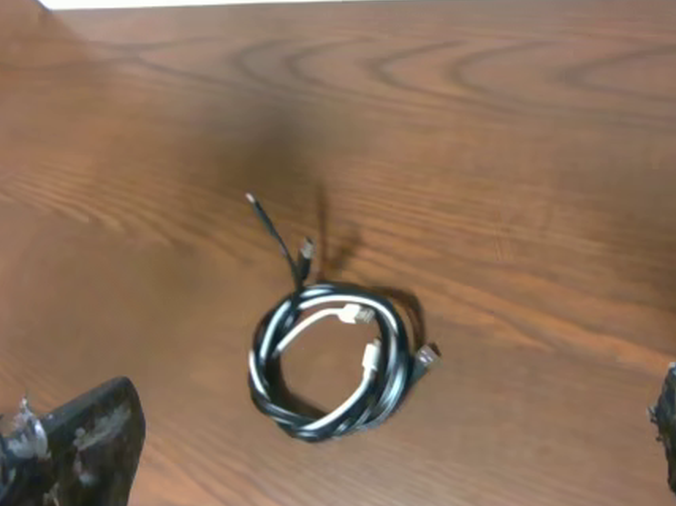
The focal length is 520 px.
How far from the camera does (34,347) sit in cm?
55.1

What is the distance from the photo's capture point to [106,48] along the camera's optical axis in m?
0.78

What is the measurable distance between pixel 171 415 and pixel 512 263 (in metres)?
0.30

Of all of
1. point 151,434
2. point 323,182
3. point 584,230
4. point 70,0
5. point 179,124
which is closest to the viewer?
point 584,230

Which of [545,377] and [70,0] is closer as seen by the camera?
[545,377]

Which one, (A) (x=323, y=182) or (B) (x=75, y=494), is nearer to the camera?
(B) (x=75, y=494)

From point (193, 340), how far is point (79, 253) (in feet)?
0.69

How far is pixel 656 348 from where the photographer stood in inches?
12.39

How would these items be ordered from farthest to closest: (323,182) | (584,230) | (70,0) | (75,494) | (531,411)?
(70,0) → (323,182) → (584,230) → (531,411) → (75,494)

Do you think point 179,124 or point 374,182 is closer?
point 374,182

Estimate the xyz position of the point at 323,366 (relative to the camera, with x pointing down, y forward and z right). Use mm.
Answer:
(88, 408, -10)

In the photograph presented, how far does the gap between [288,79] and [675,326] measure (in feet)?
1.49

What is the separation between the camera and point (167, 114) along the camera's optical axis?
0.65 m

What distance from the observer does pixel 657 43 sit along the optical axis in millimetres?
412

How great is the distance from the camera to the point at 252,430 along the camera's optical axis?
408 mm

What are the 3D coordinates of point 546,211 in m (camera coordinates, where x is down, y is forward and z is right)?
(-0.033, 0.387, 0.164)

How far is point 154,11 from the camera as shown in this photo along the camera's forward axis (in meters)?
0.78

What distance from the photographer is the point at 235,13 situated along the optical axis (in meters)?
0.69

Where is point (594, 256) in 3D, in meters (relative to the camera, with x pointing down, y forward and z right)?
(0.003, 0.356, 0.186)

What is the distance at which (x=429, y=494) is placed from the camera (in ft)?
1.10

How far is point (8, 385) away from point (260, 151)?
1.117 ft

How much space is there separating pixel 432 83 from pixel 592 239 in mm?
226

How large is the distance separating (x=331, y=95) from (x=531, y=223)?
26.4 cm
